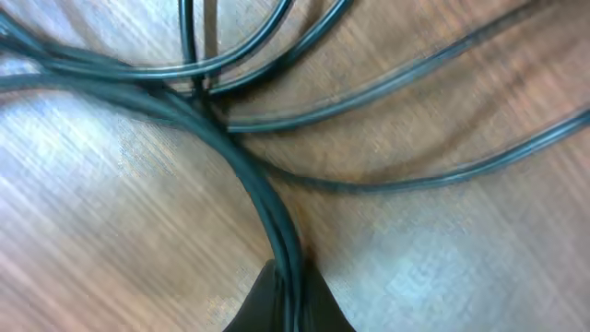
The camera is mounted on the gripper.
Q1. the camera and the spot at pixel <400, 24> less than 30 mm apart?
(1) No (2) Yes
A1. 1

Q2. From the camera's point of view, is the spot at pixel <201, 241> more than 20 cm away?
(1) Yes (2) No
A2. 2

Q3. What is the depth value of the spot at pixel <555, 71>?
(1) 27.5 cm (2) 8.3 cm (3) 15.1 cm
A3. 2

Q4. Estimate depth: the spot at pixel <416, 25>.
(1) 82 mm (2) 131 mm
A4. 1

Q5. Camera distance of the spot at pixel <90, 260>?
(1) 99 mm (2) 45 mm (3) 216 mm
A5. 1

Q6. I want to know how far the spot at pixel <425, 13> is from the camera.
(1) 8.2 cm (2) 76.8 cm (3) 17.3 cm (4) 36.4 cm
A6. 1

